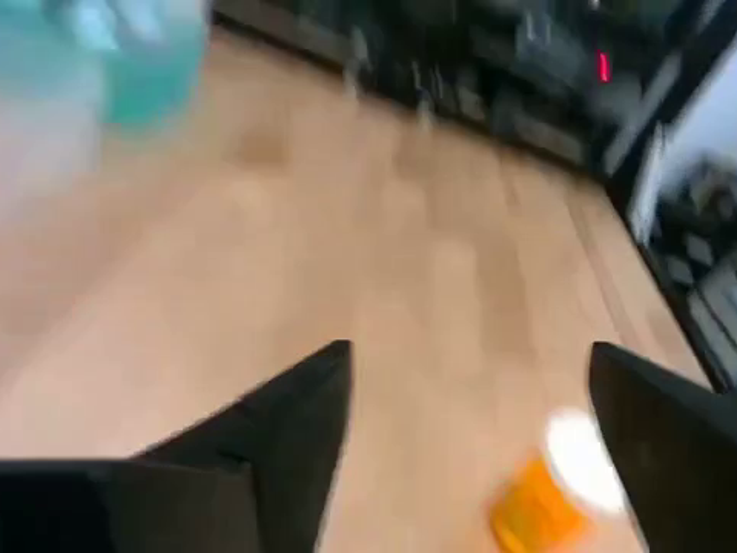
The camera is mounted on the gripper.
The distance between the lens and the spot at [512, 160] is 762 millimeters.
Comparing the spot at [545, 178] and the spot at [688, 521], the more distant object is the spot at [545, 178].
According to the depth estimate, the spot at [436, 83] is 743 millimeters from the camera.
